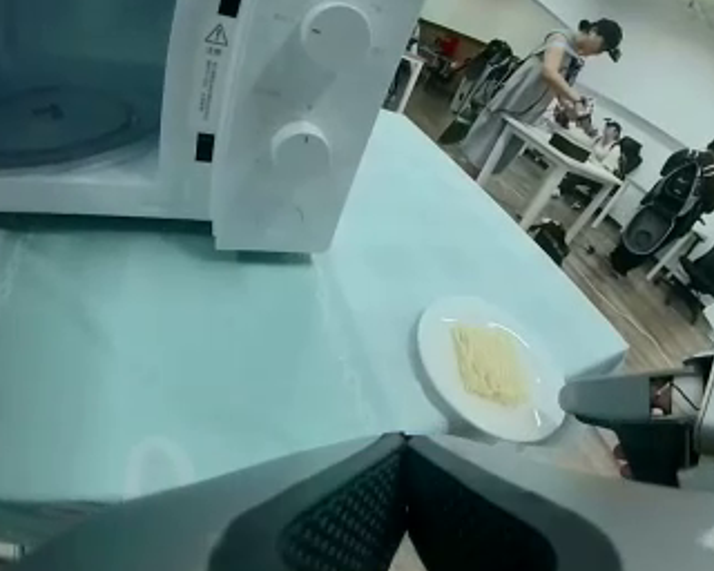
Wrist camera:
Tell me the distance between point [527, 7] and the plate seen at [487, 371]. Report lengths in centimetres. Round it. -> 570 centimetres
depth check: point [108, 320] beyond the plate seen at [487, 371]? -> no
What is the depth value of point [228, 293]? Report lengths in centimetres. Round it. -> 25 centimetres
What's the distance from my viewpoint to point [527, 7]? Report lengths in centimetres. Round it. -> 357 centimetres
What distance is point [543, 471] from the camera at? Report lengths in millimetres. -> 70 millimetres
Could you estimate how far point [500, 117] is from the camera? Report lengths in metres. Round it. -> 1.88 metres
